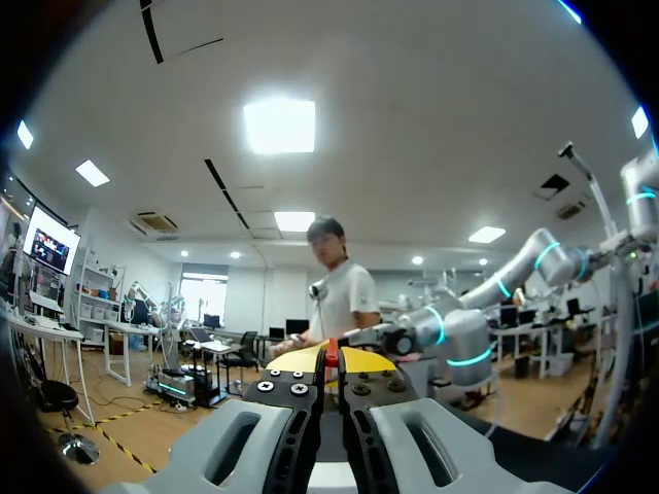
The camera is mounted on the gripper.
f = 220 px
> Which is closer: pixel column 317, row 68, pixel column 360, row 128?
pixel column 317, row 68
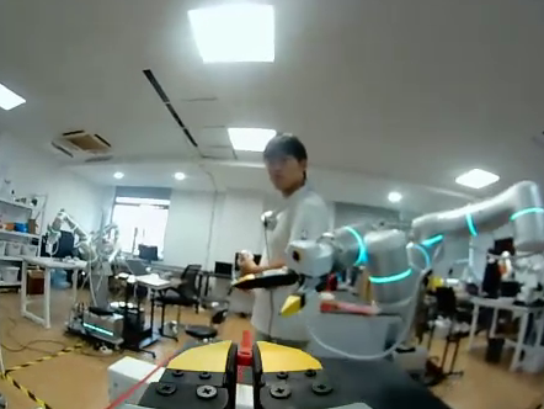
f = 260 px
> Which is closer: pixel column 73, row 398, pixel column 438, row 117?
pixel column 73, row 398
